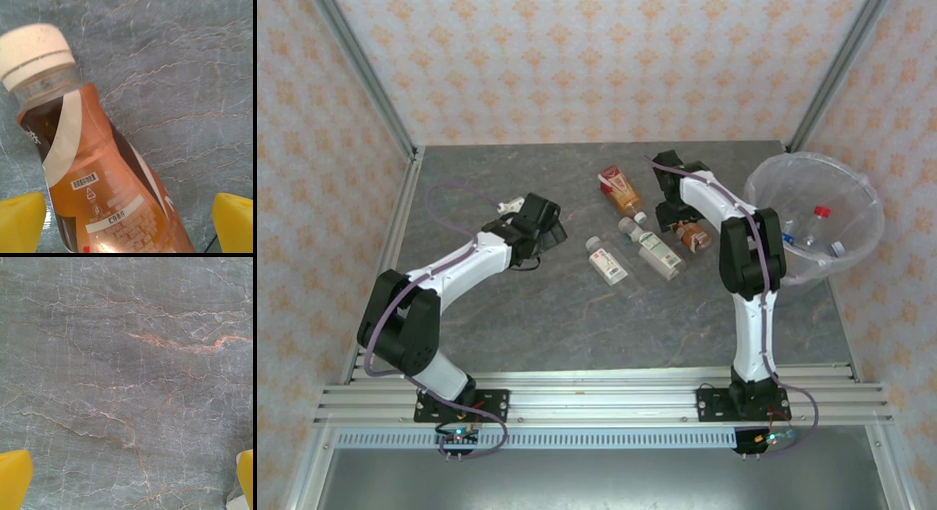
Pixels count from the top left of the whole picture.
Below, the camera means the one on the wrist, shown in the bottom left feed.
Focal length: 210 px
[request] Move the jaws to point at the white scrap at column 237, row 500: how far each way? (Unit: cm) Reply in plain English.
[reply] Approximately 10.3 cm right and 12.2 cm down.
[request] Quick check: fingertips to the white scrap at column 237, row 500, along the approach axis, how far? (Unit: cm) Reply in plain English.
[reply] Around 6.6 cm forward.
